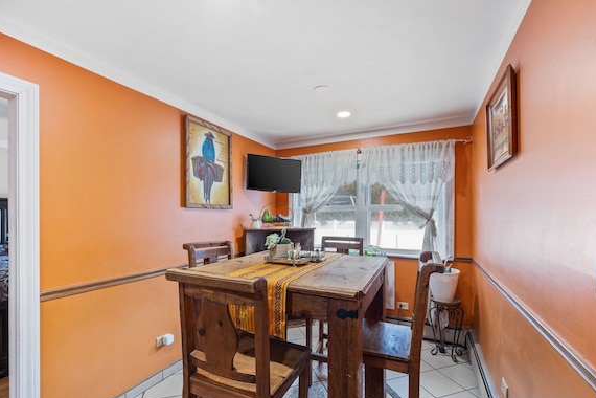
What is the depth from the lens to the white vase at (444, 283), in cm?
261.1
